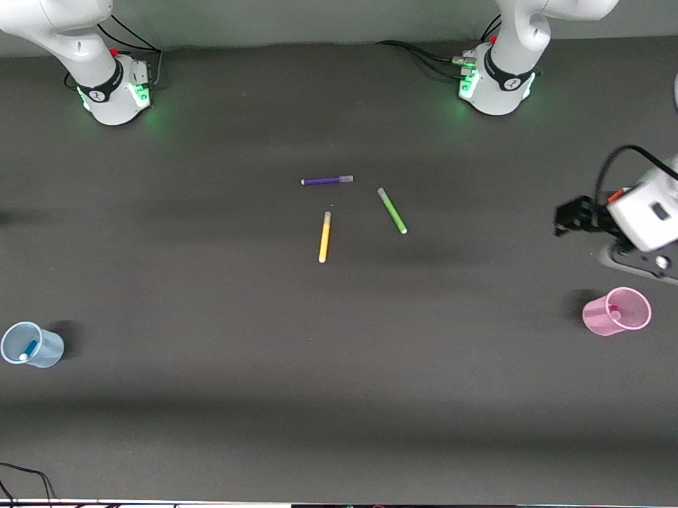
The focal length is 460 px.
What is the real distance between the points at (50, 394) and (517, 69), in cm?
130.4
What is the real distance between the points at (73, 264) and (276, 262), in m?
0.497
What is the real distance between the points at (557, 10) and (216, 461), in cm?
115.3
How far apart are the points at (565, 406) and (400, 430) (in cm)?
34.7
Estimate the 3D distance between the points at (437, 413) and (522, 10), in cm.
86.1
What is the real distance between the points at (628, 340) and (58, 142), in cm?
147.9
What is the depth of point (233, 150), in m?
1.222
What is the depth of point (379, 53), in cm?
131.0
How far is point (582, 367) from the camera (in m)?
0.990
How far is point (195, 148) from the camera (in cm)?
123.1
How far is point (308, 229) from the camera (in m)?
1.134
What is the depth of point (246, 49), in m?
1.337
